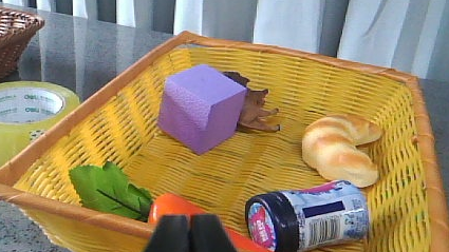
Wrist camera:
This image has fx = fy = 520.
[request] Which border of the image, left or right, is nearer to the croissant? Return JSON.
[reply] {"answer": "right"}
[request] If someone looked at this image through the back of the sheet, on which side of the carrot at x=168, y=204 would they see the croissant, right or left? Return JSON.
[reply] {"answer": "left"}
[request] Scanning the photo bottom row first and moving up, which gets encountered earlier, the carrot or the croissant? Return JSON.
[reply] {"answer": "the carrot"}
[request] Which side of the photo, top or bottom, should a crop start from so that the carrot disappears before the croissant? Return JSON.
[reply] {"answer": "bottom"}
